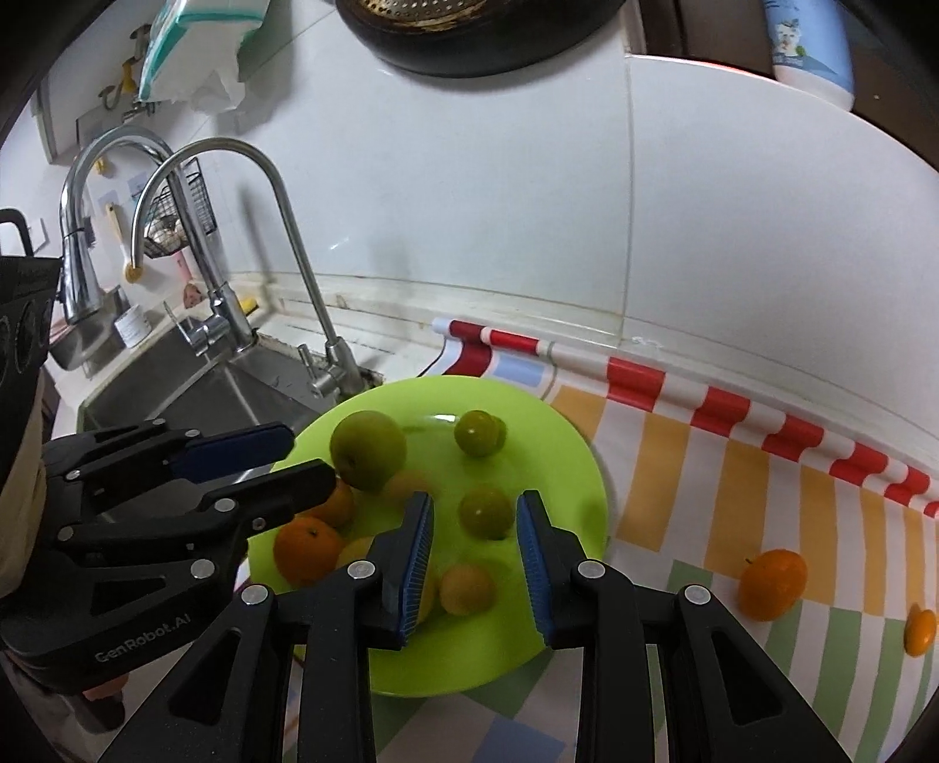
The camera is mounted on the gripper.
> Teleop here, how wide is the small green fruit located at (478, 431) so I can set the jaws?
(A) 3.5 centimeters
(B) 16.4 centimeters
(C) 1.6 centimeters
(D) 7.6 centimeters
(A) 3.5 centimeters
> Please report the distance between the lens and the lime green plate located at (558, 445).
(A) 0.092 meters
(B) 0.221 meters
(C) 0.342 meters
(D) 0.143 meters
(B) 0.221 meters
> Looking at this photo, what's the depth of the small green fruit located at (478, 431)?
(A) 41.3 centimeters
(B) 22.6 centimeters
(B) 22.6 centimeters
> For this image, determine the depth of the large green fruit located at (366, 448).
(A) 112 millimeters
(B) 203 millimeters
(B) 203 millimeters
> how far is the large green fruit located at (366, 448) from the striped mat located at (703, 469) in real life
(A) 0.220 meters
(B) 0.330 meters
(A) 0.220 meters
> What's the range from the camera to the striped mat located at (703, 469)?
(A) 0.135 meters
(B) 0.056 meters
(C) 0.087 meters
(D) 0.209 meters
(D) 0.209 meters
